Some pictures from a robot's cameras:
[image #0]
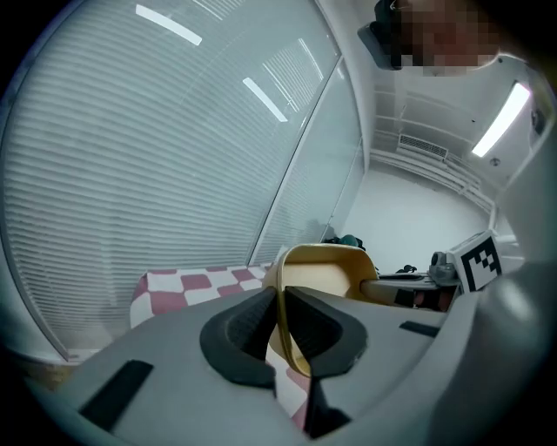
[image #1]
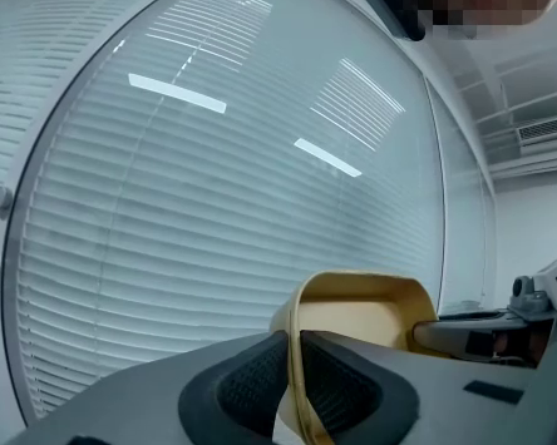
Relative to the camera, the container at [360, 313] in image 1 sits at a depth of 14.4 cm.
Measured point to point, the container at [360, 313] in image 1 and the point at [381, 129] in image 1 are 54.6 cm apart.
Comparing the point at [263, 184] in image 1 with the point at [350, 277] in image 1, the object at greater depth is the point at [263, 184] in image 1.
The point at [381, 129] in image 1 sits 48.6 cm from the camera.
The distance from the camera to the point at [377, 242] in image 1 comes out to 41.7 cm.
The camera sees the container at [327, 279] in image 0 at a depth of 15.3 cm.
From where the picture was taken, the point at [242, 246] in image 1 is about 28.7 cm away.
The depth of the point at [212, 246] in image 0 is 52.9 cm.
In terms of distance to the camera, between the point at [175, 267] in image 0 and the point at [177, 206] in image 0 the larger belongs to the point at [175, 267] in image 0.
